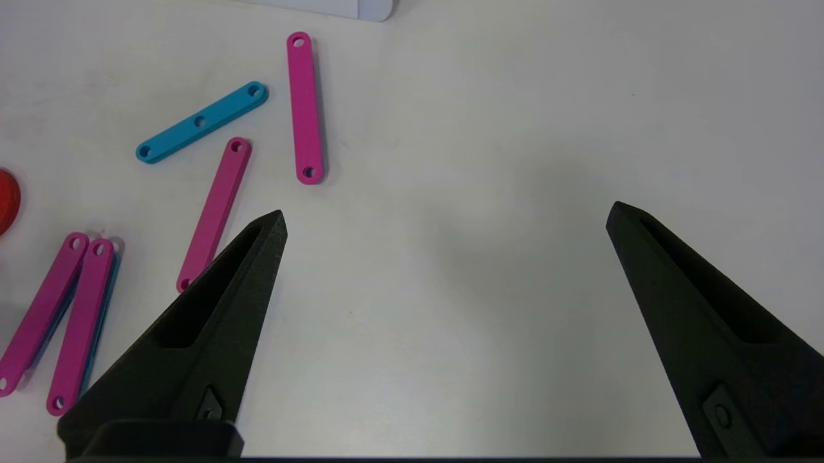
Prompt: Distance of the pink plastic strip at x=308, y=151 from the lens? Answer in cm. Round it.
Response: 32 cm

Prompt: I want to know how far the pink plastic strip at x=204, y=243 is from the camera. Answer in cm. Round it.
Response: 32 cm

